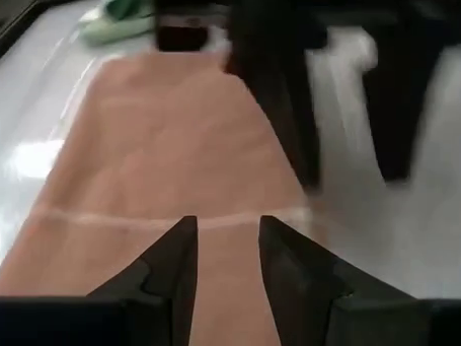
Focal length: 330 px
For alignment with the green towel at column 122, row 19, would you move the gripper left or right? left
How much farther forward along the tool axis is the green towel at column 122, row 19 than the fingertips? roughly 33.5 centimeters
